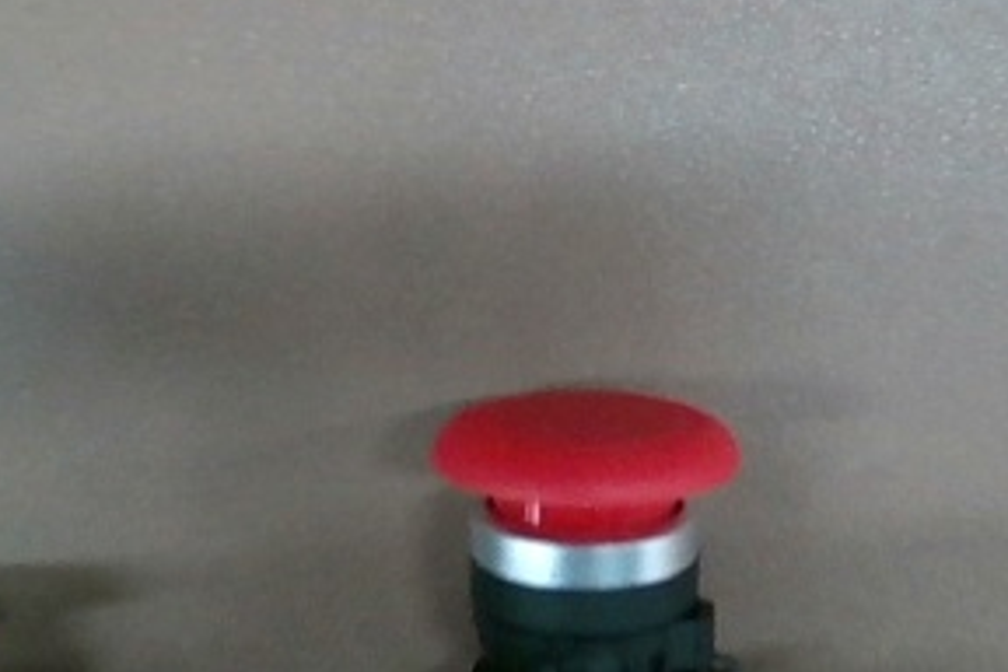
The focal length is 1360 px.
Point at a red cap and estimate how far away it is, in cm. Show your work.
Position in the image: (572, 463)
Endpoints: (435, 465), (736, 465)
Apparent size = 736 - 435 = 301 px
True size ≈ 3.9 cm
Distance = focal length * true size / apparent size = 1360 * 3.9 / 301 = 17.6 cm
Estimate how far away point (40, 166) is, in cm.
18.9
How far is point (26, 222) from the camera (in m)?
0.190
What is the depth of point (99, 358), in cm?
19.2
